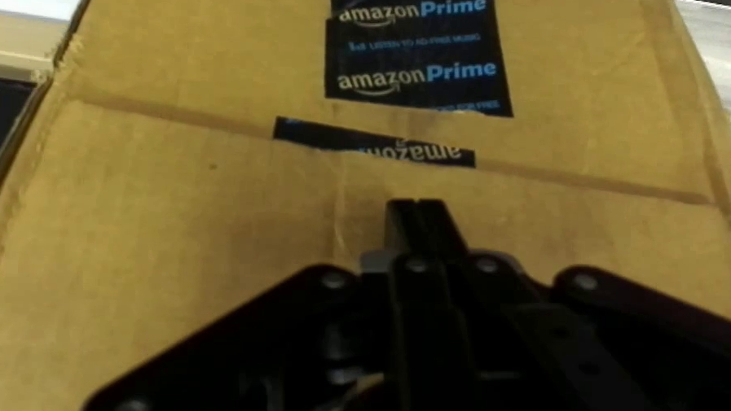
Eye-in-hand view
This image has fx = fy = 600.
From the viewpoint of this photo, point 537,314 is 0.107 metres away.
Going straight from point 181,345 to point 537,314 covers 0.061 metres.
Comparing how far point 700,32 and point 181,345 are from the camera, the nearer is point 181,345.
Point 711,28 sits 1.433 metres from the camera.
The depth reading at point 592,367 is 0.094 metres.
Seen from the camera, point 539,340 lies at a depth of 0.100 metres.
